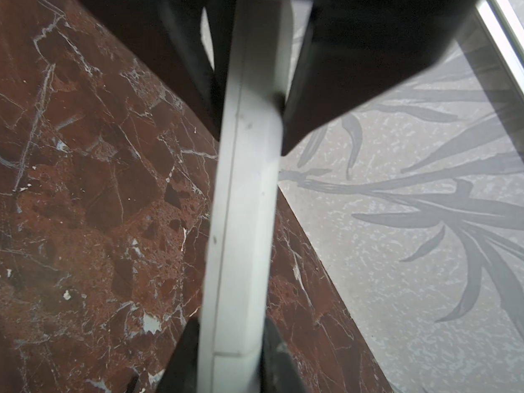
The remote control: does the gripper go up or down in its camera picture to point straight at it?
Up.
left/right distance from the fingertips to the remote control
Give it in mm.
Right 5 mm.
